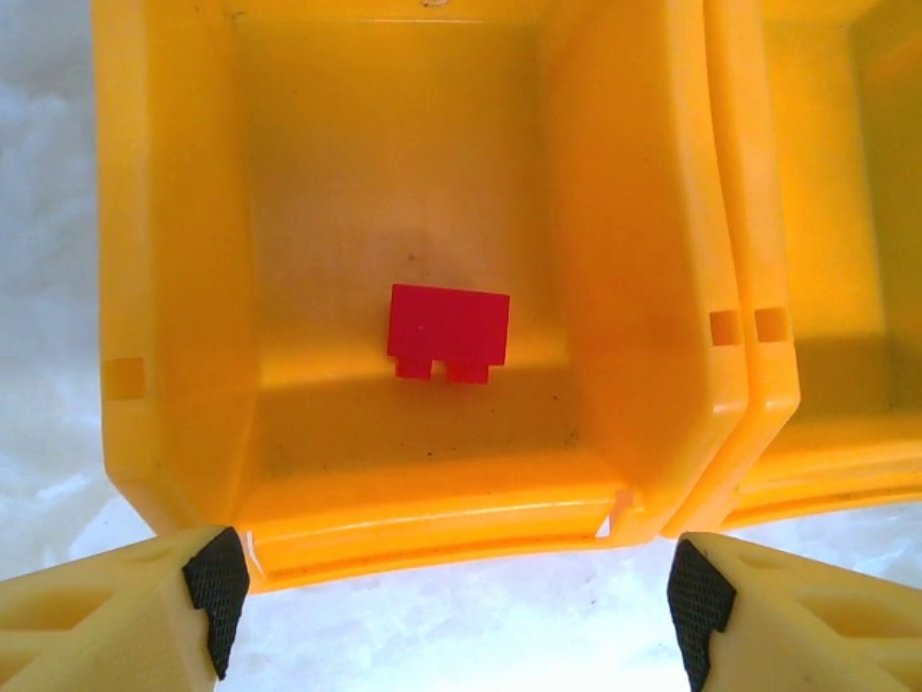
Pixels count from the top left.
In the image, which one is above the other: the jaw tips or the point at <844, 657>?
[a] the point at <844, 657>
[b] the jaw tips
b
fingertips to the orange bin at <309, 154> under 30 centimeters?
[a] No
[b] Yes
b
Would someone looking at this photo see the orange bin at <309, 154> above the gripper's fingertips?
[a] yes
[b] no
a
